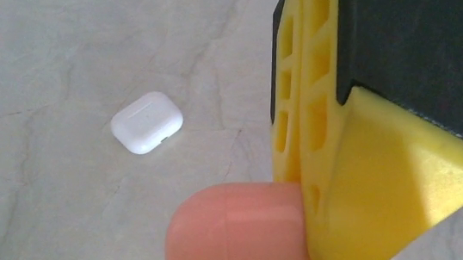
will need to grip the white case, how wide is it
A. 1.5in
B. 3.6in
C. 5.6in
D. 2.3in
D
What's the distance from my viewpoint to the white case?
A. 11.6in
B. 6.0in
A
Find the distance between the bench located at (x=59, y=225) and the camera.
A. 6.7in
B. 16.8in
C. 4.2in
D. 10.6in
D
